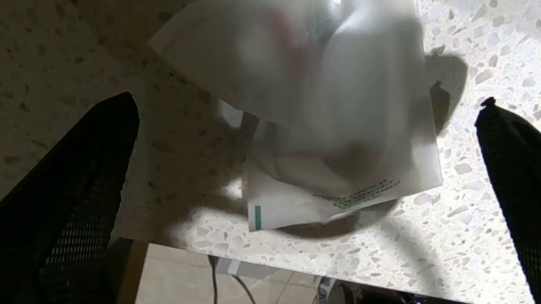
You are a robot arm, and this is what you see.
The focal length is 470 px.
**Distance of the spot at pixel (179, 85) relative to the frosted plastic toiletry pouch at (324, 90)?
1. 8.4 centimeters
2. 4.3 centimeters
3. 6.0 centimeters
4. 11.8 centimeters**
2

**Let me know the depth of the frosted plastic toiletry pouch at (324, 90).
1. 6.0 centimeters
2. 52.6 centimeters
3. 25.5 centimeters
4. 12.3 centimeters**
4

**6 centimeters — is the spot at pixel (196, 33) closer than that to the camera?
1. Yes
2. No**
2

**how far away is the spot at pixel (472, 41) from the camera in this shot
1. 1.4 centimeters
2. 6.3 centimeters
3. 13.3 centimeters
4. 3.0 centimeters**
3

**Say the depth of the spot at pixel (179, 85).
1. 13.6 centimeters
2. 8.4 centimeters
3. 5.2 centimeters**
1

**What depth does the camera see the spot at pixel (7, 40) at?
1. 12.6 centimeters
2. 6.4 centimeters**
1

